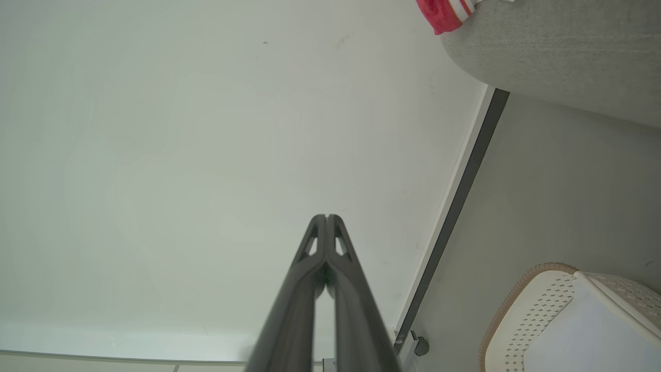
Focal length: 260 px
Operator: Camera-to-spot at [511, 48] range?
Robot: 22.5 centimeters
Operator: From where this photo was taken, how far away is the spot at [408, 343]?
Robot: 93.7 centimeters
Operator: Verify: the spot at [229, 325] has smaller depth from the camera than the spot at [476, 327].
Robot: nope
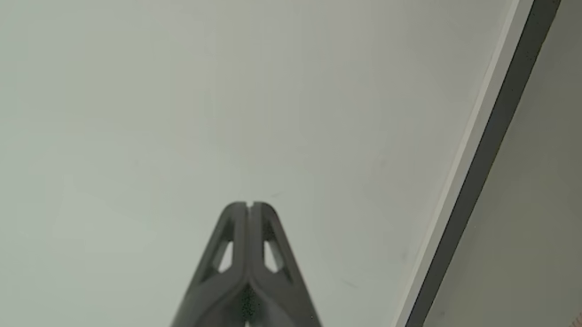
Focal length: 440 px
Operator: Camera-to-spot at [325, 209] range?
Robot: 78.6 centimeters
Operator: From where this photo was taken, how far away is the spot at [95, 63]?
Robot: 60.7 centimeters
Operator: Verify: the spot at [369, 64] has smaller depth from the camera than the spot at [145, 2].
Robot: nope
